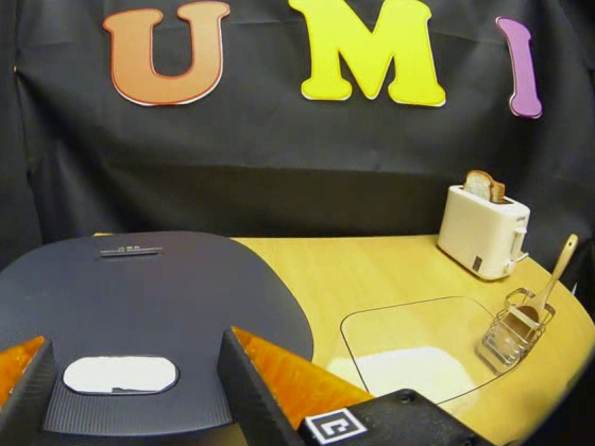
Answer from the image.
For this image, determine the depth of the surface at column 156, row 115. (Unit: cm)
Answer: approx. 66.8 centimeters
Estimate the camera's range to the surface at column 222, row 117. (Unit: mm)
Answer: approx. 681 millimeters
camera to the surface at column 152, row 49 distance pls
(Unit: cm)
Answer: approx. 63.5 centimeters
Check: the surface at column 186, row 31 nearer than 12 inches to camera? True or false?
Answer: false
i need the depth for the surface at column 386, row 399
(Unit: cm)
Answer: approx. 9.2 centimeters
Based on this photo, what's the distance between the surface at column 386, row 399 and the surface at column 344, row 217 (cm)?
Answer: approx. 69.4 centimeters
